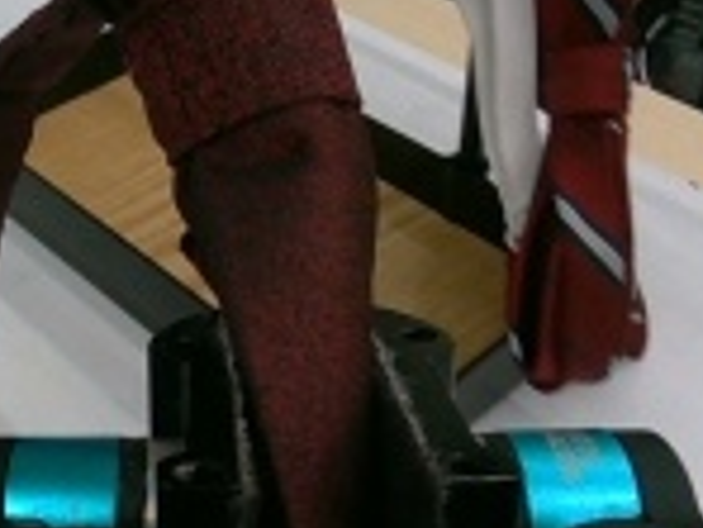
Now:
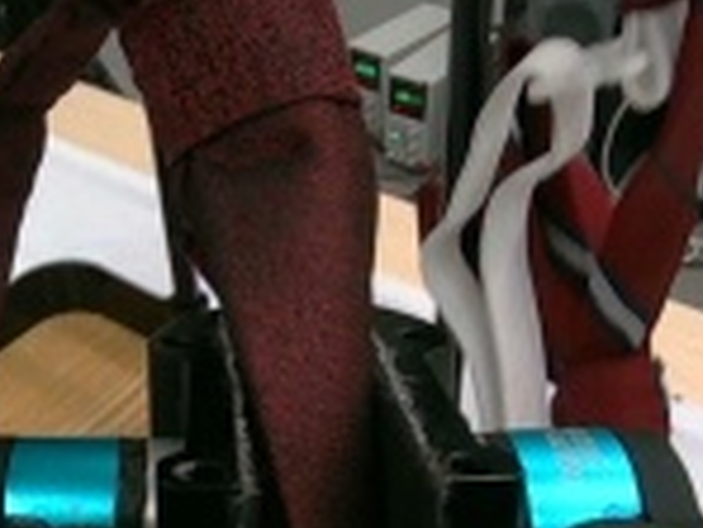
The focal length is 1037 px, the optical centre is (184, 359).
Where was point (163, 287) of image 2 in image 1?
hidden
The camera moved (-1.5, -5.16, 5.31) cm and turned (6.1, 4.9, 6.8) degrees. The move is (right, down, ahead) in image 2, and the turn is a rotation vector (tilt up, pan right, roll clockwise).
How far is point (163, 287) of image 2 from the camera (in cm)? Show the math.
Same point in image 1: hidden, so can't triangulate
Depth ≈ 36.5 cm
